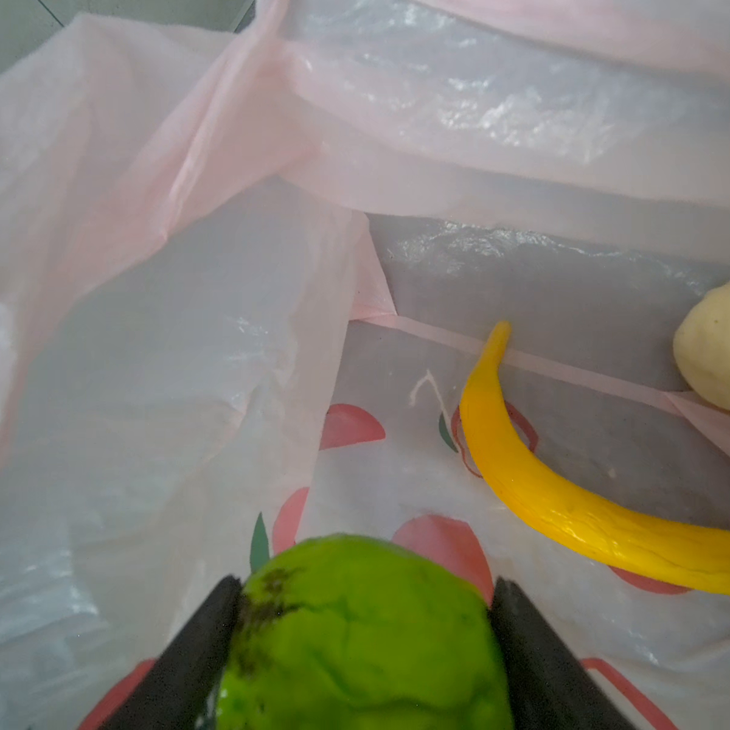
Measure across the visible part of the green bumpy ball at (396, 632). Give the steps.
Physical span ≈ 5.1 cm
Edge pixels: (234, 632), (492, 632)
Span in pixels = 492 - 234 = 258 px
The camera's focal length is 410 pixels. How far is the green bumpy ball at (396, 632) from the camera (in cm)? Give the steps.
Depth = focal length × physical span / span in pixels = 410 × 5.1 / 258 = 8.1 cm
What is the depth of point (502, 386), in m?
0.252
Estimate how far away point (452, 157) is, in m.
0.093
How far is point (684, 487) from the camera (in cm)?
21.2
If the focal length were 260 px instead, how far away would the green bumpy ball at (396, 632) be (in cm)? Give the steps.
Depth = focal length × physical span / span in pixels = 260 × 5.1 / 258 = 5.1 cm
